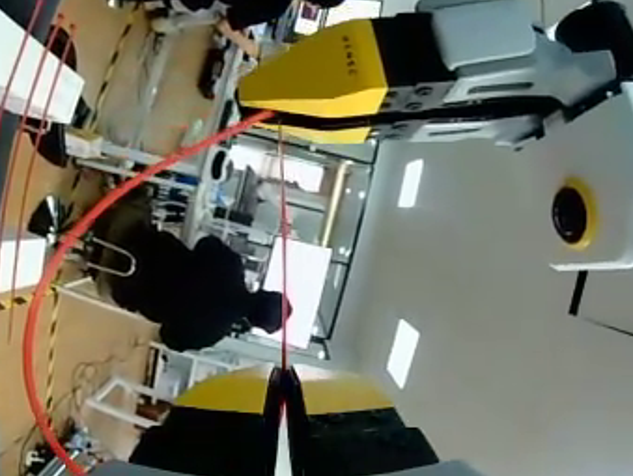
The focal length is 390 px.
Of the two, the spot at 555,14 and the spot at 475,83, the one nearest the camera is the spot at 475,83.
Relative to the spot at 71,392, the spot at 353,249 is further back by 412cm.
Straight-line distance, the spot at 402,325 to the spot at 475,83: 413cm.
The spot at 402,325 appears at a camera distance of 403cm.
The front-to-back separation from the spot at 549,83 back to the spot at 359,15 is 212cm.
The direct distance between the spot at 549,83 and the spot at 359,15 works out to 253cm.
